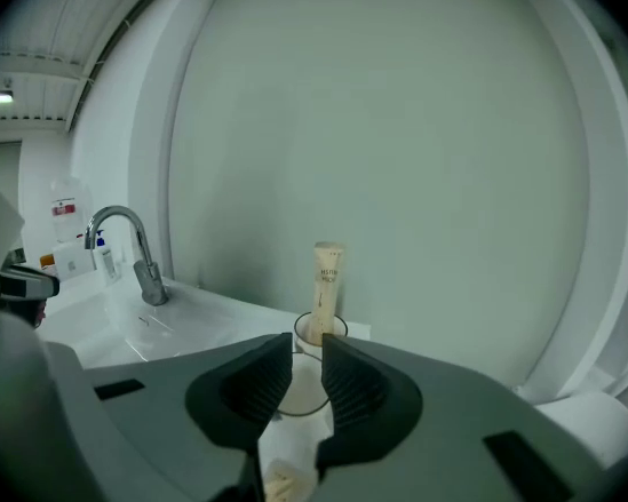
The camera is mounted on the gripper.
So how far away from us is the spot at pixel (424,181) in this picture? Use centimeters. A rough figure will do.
About 33 cm.
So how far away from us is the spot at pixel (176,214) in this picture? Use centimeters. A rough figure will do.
About 53 cm.
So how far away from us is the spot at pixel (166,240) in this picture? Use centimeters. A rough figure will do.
About 56 cm.
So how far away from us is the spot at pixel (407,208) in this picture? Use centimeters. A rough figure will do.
About 35 cm.
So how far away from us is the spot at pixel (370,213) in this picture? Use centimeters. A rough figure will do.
About 37 cm.
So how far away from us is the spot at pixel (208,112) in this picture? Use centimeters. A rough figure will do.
About 41 cm.
